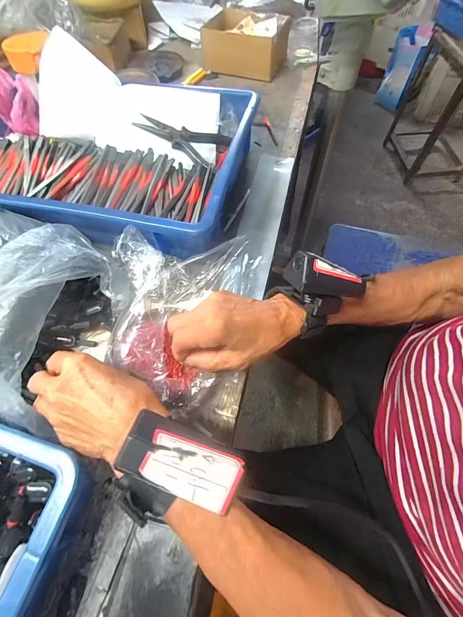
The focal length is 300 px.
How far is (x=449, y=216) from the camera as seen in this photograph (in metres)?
1.212

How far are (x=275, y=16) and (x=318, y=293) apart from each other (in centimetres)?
63.0

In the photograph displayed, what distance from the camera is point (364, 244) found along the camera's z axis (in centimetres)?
102.3

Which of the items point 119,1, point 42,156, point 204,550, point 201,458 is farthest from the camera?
point 119,1

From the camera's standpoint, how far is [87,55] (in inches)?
14.84

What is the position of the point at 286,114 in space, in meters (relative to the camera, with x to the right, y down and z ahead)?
(0.098, -0.345, 0.507)

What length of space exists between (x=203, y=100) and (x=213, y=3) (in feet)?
1.914

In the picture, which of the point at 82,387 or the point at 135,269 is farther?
the point at 135,269

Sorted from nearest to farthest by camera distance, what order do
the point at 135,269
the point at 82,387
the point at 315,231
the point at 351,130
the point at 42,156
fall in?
the point at 82,387, the point at 135,269, the point at 42,156, the point at 315,231, the point at 351,130

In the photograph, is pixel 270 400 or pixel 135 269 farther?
pixel 270 400

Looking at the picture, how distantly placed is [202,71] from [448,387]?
2.226 feet

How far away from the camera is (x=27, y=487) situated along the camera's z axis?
235mm

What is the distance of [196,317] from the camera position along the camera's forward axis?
26.0 cm

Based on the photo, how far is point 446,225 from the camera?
46.84 inches

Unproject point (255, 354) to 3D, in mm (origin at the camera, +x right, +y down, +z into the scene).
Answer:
(21, 39, 262)

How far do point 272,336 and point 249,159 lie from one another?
1.042ft

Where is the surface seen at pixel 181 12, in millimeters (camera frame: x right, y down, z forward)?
(-115, -687, 649)

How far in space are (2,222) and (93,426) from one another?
22.9 centimetres

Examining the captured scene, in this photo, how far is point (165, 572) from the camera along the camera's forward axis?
23.0 centimetres

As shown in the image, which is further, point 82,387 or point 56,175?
point 56,175

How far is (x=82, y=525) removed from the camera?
0.824 feet

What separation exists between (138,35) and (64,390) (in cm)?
78.8

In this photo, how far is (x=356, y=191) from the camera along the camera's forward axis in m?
1.339
